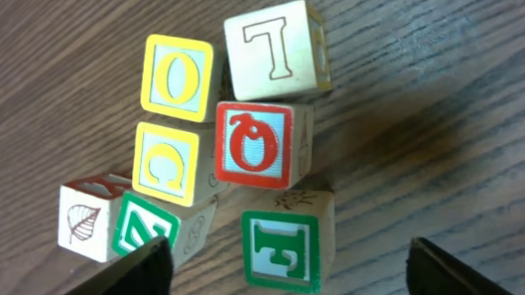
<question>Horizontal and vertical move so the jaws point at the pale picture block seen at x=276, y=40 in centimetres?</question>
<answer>0.4 left and 5.6 up</answer>
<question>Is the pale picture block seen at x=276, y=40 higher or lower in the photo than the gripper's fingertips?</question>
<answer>higher</answer>
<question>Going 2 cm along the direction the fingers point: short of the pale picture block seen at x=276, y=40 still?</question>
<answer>yes</answer>
